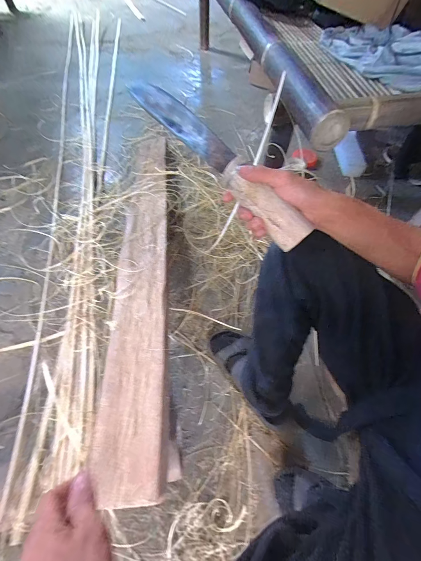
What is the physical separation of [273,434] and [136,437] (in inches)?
11.64

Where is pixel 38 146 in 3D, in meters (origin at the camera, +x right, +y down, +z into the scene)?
(-0.680, -0.532, 1.006)

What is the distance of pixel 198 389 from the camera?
58.5 centimetres

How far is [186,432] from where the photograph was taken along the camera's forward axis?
1.779 feet

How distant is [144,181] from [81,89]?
862mm

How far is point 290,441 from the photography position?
539 millimetres

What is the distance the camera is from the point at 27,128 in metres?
1.05

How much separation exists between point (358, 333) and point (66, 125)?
4.412 ft

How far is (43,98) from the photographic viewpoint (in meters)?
1.20

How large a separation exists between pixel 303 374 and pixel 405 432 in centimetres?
31.9

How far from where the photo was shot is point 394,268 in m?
0.33

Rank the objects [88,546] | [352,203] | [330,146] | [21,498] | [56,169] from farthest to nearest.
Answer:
[56,169], [330,146], [21,498], [352,203], [88,546]

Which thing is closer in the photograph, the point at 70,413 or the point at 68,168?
the point at 70,413

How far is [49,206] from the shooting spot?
864 mm

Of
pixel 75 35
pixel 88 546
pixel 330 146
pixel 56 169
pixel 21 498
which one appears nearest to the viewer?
pixel 88 546

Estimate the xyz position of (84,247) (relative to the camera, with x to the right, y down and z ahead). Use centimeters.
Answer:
(-35.6, -9.3, 71.9)

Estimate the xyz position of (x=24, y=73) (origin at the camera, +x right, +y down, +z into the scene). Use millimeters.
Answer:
(-977, -1083, 1334)

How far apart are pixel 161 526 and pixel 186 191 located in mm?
820

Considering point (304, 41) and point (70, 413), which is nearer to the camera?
point (70, 413)

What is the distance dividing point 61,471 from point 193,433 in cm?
24.3

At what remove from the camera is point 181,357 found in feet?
2.04

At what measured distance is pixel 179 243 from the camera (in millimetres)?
804

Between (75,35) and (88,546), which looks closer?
(88,546)
